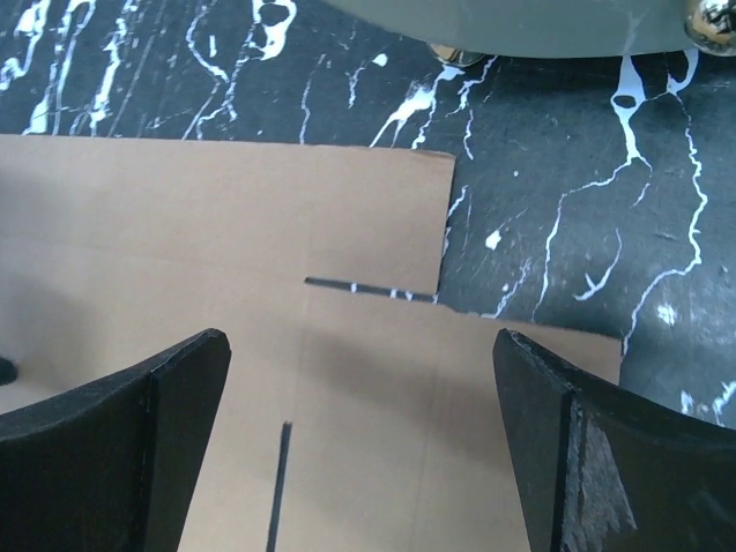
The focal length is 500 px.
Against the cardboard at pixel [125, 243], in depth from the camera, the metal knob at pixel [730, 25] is closer.
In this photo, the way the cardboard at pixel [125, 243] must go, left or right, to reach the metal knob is right.
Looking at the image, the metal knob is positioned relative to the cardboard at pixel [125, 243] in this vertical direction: up.
